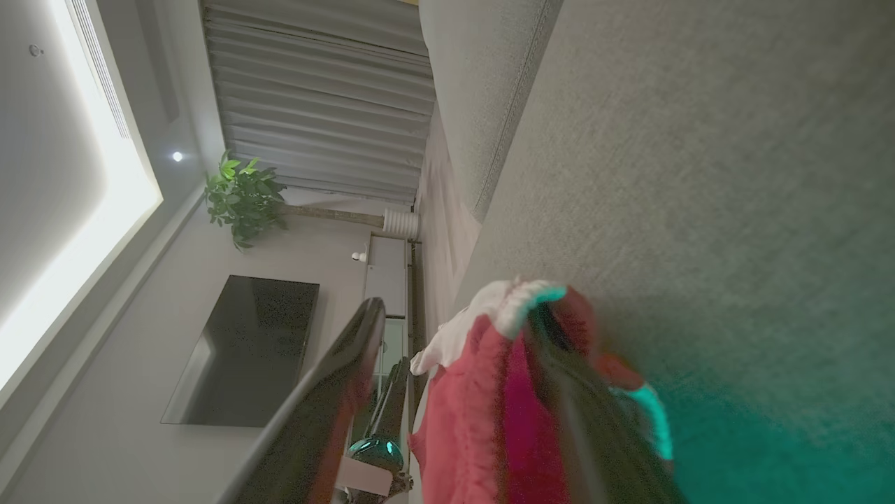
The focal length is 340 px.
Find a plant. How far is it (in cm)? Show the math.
Pixel: (243, 200)
Endpoints: (219, 225), (274, 171)
Apparent size = √((274 − 219)² + (225 − 171)²) = 77 px
Actual size ≈ 72.8 cm
Distance from the camera = focal length × actual size / apparent size = 340 × 72.8 / 77 = 321.5 cm
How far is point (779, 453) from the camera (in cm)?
6.6
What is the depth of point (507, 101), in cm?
39.0
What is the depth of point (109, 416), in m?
2.02
